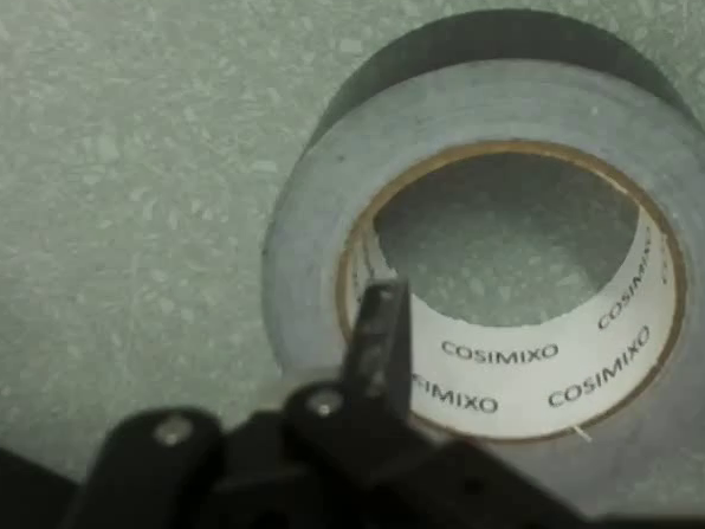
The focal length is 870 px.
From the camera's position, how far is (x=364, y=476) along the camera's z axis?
0.100 metres

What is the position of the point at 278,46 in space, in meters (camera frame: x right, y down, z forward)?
(-0.019, -0.058, 0.231)

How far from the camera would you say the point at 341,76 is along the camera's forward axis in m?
0.233

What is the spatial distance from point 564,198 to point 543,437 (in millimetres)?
67

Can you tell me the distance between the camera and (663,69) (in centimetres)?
21.8

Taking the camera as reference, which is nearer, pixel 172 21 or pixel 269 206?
pixel 172 21

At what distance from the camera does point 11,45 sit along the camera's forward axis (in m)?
0.242

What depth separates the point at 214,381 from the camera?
0.941 feet

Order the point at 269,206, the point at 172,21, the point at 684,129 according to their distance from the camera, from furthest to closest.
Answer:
the point at 269,206, the point at 172,21, the point at 684,129

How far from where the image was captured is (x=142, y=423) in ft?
0.376

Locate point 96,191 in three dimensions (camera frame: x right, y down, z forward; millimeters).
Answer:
(-72, -21, 260)

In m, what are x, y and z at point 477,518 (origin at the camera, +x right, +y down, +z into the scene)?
(0.013, 0.025, 0.088)

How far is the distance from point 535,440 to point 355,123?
0.093 meters

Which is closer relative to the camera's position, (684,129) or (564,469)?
(684,129)

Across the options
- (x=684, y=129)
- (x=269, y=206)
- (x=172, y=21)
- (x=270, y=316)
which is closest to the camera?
(x=684, y=129)

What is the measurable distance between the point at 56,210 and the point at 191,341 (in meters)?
0.056

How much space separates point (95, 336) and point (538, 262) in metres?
0.139

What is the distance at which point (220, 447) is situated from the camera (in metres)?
0.114

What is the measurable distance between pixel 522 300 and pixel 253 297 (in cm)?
8.1

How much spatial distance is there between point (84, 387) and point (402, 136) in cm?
16.1

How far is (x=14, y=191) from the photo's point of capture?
26.4cm

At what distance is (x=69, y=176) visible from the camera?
0.850 feet

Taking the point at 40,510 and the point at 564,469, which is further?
the point at 40,510
